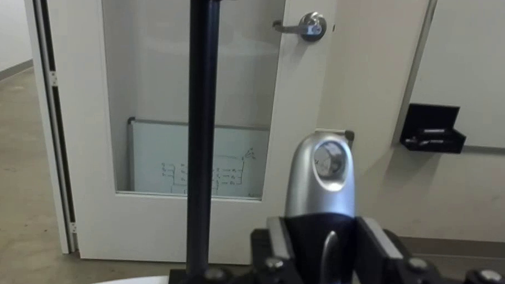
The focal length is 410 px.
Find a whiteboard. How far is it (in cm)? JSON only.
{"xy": [157, 140], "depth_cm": 172.3}
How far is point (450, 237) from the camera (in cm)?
204.0
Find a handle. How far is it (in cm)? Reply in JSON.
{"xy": [311, 28], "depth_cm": 136.0}
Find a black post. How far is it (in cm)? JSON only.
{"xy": [198, 134], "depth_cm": 45.7}
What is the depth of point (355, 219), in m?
0.16
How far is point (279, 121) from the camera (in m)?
1.57
